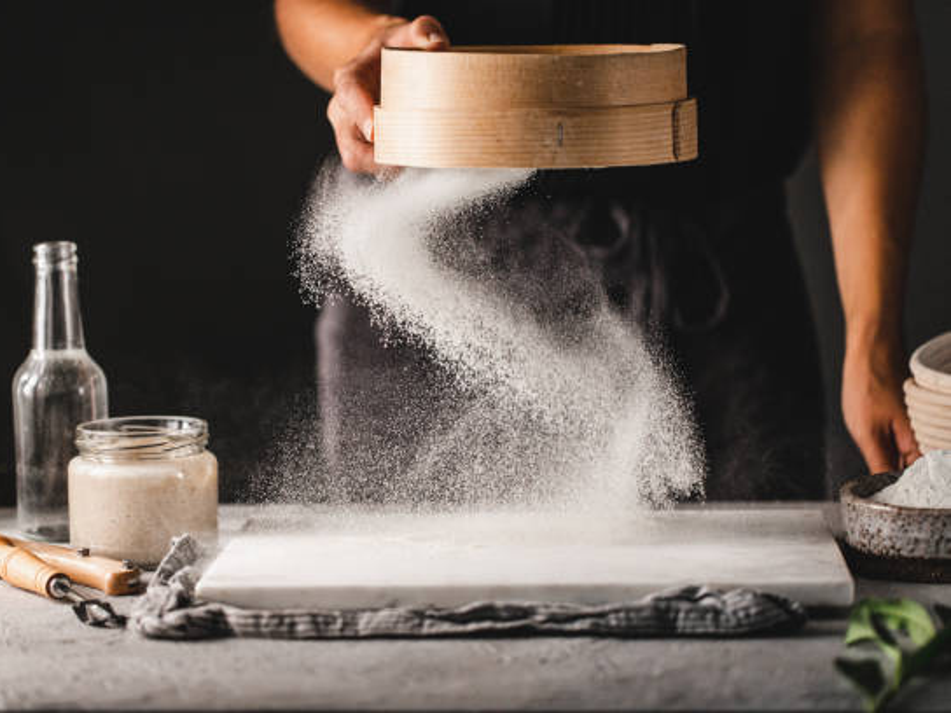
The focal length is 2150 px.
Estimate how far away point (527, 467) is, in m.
1.659
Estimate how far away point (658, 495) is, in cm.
165.0
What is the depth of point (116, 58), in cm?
181.4
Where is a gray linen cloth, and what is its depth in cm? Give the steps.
Location: (465, 619)
Opposite edges: (135, 609), (801, 619)
Size in the image = sqrt((801 - 135)^2 + (619 - 609)^2) = 666 px
Real size: about 42.8 cm
Distance from the camera = focal length * real size / size in the image = 2150 * 42.8 / 666 = 138.2 cm
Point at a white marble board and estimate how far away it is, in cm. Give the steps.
Location: (523, 560)
Opposite edges: (208, 570), (838, 549)
Size in the image = sqrt((838 - 208)^2 + (570 - 549)^2) = 630 px
Real size: about 43.4 cm
Distance from the camera = focal length * real size / size in the image = 2150 * 43.4 / 630 = 148.1 cm
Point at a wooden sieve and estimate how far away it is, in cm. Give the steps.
Location: (535, 107)
Opposite edges: (374, 114), (693, 103)
Size in the image = sqrt((693 - 374)^2 + (114 - 103)^2) = 319 px
Real size: about 20.0 cm
Distance from the camera = focal length * real size / size in the image = 2150 * 20.0 / 319 = 134.8 cm
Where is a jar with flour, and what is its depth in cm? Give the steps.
Location: (142, 486)
Opposite edges: (70, 521), (210, 453)
Size in the image = sqrt((210 - 70)^2 + (521 - 453)^2) = 156 px
Real size: about 11.1 cm
Distance from the camera = focal length * real size / size in the image = 2150 * 11.1 / 156 = 153.0 cm
